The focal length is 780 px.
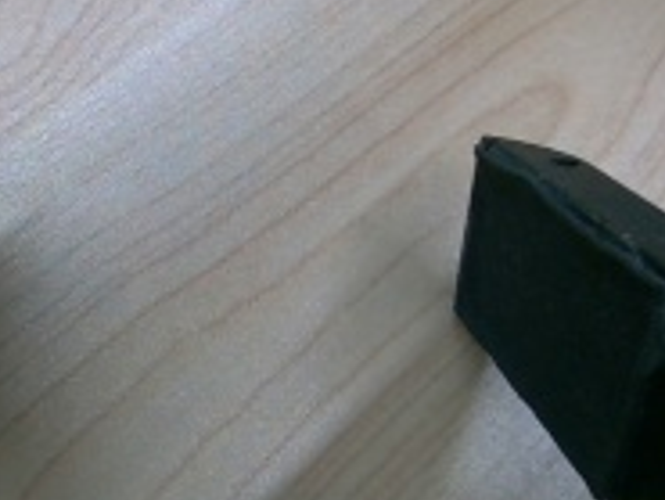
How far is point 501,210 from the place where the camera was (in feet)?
0.301

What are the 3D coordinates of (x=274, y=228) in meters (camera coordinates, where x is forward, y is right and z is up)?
(0.110, -0.008, 0.003)

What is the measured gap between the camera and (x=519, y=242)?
0.089m

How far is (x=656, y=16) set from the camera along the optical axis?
135 mm

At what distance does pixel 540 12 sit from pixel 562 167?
0.165 ft

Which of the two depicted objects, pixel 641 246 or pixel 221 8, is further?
pixel 221 8

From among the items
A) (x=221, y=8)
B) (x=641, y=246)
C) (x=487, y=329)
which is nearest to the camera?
(x=641, y=246)

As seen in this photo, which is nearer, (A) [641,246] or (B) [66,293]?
(A) [641,246]

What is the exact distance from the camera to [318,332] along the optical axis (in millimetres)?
106

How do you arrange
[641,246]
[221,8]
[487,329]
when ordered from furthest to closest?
[221,8], [487,329], [641,246]

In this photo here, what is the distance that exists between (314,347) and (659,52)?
0.242ft

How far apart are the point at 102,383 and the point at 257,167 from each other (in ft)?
0.122

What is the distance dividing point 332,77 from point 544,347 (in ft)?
0.175

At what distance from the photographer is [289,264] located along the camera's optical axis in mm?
108

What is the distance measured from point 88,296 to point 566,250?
0.058 metres

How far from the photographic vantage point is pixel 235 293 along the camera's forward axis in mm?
106

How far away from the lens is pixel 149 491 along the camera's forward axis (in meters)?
0.095

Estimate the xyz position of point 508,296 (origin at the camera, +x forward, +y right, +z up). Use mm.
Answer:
(91, 19, -5)

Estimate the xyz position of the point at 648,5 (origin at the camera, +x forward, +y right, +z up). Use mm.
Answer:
(136, 49, 39)

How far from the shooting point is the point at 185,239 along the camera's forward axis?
10.6 cm

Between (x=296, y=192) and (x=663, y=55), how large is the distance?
6.4cm

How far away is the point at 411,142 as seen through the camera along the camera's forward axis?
11.9cm
